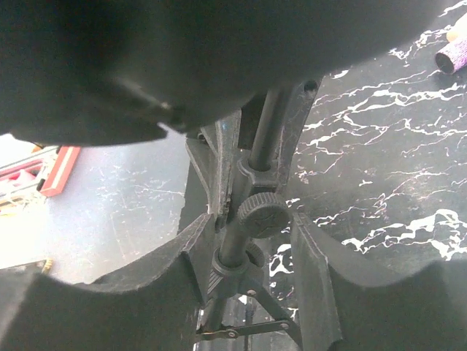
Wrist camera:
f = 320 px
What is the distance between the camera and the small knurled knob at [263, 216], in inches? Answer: 5.3
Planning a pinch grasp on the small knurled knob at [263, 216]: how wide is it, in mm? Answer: 21
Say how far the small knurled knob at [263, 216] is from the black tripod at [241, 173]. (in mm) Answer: 22
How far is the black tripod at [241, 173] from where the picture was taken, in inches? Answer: 5.7
